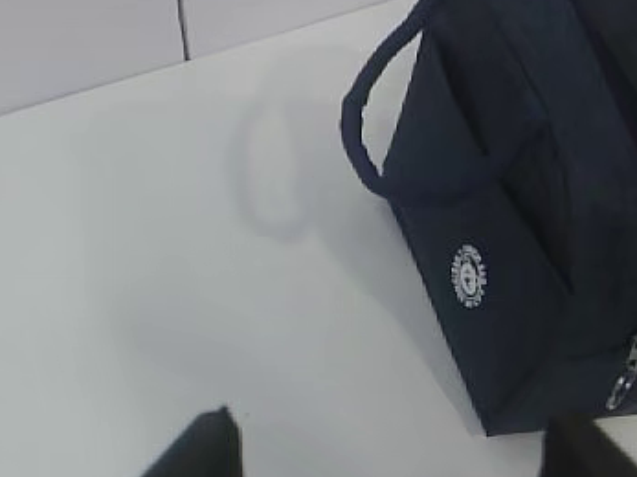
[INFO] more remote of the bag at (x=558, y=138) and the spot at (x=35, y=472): the spot at (x=35, y=472)
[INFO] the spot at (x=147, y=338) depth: 53.6 centimeters
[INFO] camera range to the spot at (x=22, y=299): 55.4 centimeters
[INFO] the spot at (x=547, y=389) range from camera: 44.3 centimeters
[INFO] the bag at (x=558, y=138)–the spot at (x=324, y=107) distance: 31.4 centimeters
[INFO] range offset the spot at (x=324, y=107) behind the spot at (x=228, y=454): 56.9 centimeters
